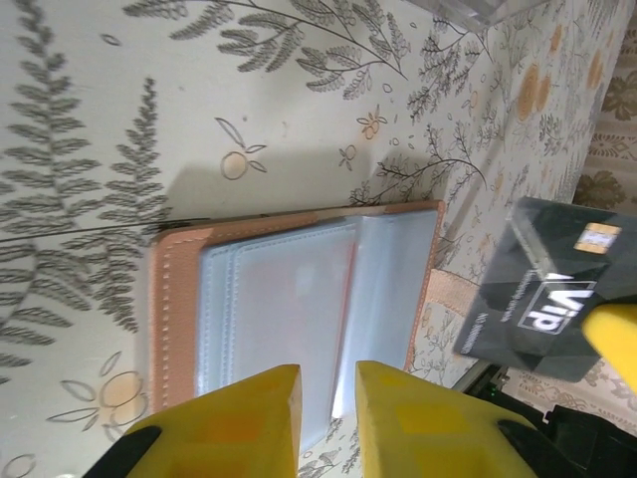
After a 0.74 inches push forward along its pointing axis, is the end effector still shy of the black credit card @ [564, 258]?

Yes

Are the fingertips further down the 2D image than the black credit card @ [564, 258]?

Yes

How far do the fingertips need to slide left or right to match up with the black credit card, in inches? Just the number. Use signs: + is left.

-3.1

